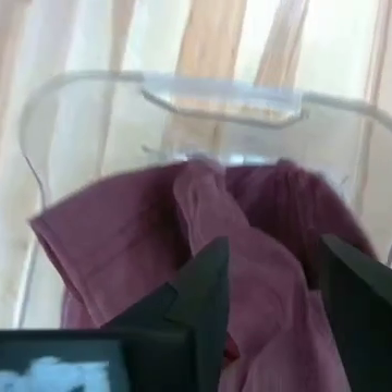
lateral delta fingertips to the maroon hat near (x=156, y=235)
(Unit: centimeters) 5.9 cm to the left.
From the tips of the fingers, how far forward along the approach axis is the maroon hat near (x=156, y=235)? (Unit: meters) 0.072 m.
